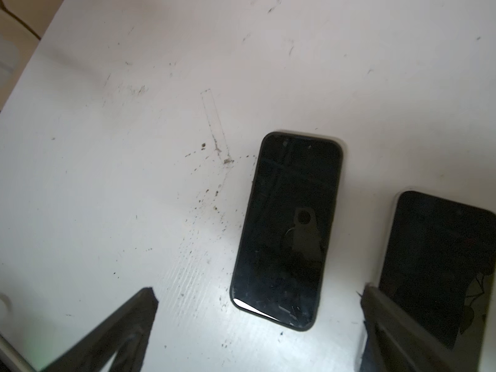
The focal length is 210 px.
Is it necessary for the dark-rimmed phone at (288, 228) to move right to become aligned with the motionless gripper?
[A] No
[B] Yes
A
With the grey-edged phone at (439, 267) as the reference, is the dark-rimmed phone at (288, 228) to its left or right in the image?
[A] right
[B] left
B
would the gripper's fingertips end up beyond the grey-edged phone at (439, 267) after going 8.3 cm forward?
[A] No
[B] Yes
B
